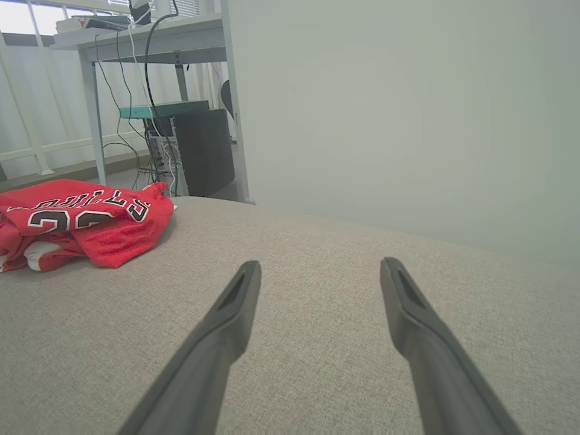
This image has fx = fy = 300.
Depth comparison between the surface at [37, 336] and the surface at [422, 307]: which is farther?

The surface at [37, 336].

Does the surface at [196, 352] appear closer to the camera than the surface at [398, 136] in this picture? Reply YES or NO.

YES.

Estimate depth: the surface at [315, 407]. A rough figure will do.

Approximately 0.20 m.

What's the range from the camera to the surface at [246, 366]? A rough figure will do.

Approximately 0.23 m.

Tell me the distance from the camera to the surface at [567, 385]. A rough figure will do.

Approximately 0.19 m.

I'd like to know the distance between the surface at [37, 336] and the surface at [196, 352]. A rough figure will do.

Approximately 0.32 m.

